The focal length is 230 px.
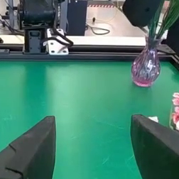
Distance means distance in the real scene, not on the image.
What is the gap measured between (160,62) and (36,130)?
23.78 inches

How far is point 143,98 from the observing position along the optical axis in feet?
1.599

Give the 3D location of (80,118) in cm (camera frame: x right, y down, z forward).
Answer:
(-1.8, 5.3, 41.3)

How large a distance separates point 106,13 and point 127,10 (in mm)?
3834

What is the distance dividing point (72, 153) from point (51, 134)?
0.266 metres

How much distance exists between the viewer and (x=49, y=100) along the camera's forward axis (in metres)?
0.449

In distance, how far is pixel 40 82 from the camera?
1.650 feet

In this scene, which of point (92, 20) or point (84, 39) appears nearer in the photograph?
point (84, 39)

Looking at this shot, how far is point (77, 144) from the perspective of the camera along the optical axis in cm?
36.1

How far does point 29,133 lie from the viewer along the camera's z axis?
0.082 metres

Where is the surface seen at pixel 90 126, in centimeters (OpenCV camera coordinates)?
(0.1, 6.3, 40.0)

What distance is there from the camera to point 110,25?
11.240 ft

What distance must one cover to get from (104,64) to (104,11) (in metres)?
3.667

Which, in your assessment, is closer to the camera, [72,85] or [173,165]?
[173,165]

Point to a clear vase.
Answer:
(146, 68)

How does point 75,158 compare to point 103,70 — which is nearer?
point 75,158

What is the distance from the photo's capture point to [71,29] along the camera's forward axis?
100.25 inches

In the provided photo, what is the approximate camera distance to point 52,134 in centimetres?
9.3
